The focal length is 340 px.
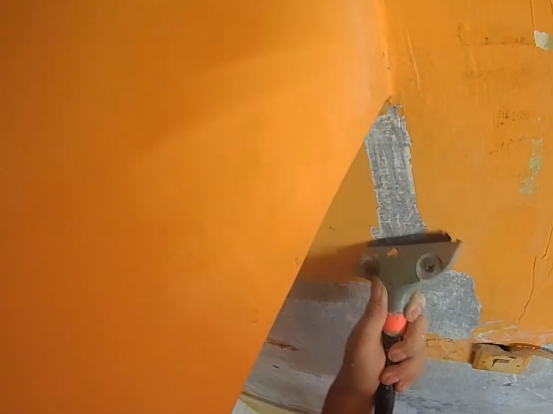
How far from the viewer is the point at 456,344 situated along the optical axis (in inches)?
14.87

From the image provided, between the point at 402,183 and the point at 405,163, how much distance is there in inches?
0.80

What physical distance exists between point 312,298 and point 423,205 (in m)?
0.246

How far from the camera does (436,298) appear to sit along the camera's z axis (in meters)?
0.329

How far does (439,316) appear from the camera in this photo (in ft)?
1.150

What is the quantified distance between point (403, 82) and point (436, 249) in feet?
0.473

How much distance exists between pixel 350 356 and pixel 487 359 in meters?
0.239

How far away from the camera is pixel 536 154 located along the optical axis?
174 millimetres

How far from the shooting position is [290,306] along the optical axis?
504 millimetres

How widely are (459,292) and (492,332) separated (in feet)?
0.305

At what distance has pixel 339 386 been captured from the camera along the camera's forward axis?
0.288 m

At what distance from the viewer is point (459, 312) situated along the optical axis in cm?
32.5

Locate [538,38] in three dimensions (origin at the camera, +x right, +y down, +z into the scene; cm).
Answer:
(13.5, -10.4, 12.9)

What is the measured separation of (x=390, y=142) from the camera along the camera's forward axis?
0.231 metres

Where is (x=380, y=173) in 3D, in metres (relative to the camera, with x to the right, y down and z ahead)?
(0.080, -0.027, 0.254)

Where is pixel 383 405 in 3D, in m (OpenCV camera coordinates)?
(0.095, 0.189, 0.270)

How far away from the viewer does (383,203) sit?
0.904ft
